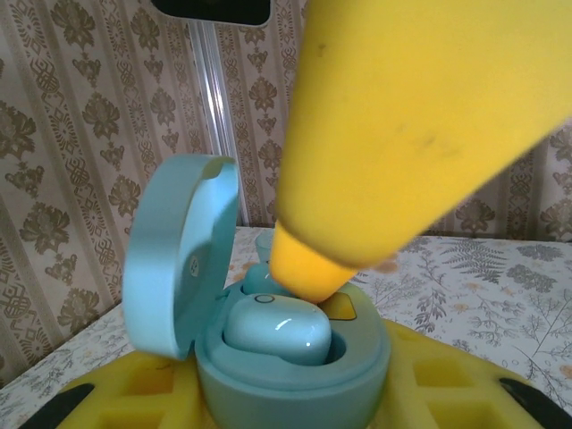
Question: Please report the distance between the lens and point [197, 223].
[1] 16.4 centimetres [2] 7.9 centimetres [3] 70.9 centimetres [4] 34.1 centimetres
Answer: 2

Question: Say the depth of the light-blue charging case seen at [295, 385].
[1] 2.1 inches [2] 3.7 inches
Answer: 1

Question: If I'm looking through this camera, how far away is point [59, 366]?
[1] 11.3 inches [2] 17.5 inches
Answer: 2

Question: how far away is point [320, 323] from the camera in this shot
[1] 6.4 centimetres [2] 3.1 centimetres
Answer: 1

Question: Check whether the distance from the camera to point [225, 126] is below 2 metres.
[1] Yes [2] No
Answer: 1

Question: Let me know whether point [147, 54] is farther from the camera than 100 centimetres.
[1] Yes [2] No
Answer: 2

